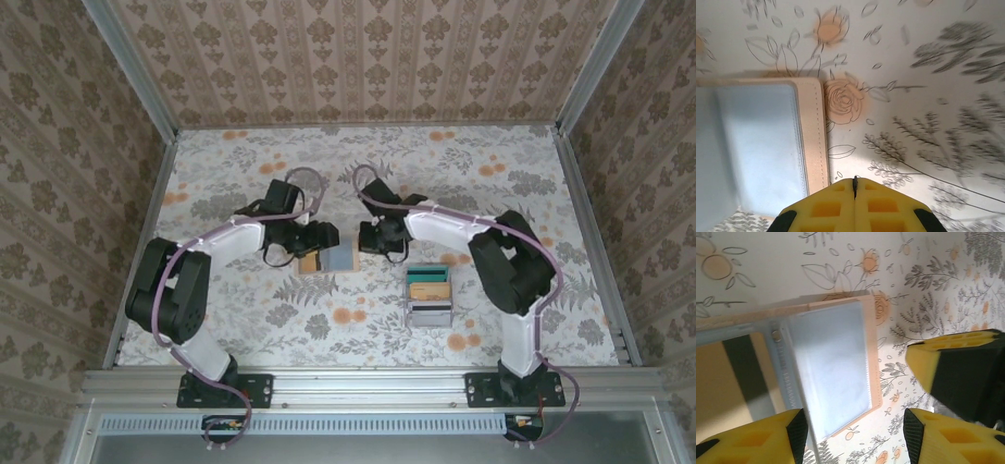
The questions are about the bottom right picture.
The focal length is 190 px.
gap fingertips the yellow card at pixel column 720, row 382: 7 centimetres
